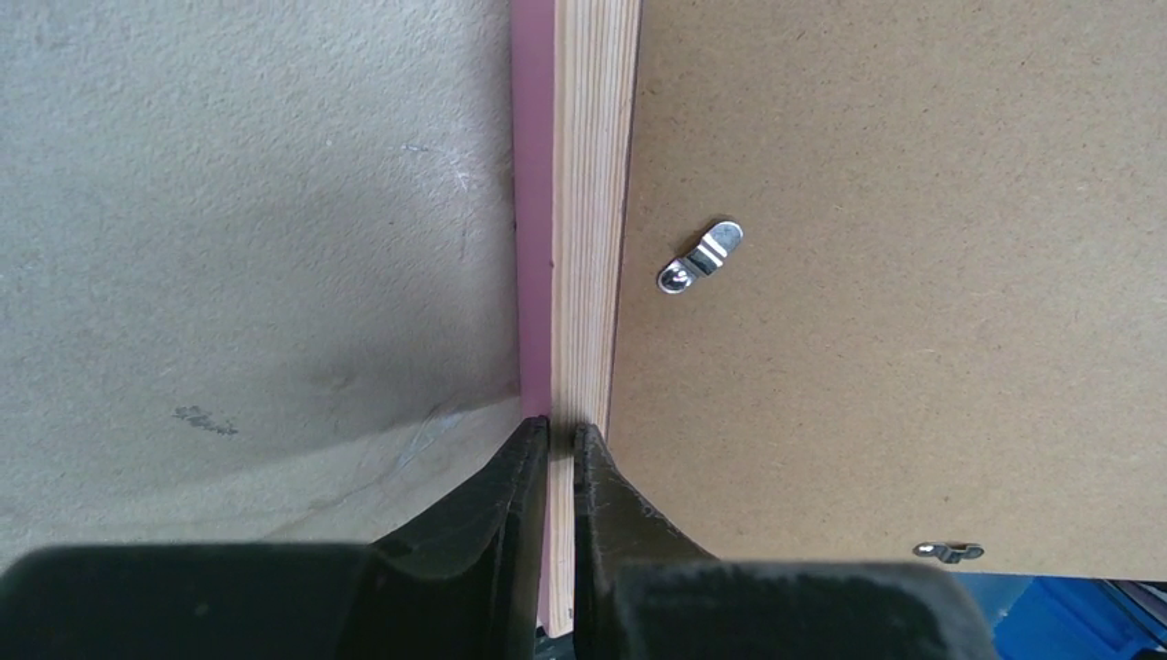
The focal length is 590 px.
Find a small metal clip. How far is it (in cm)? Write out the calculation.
Location: (691, 267)
Endpoints: (664, 291), (739, 226)
Span in pixels = sqrt((739 - 664)**2 + (291 - 226)**2) = 99 px
Actual span ~ 2.2 cm
Depth = focal length * actual span / span in pixels = 590 * 2.2 / 99 = 13.1 cm
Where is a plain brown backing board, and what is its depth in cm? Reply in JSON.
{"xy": [889, 392], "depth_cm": 17.0}
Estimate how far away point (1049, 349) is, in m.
0.17
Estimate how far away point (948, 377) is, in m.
0.17
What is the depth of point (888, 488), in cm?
20.0
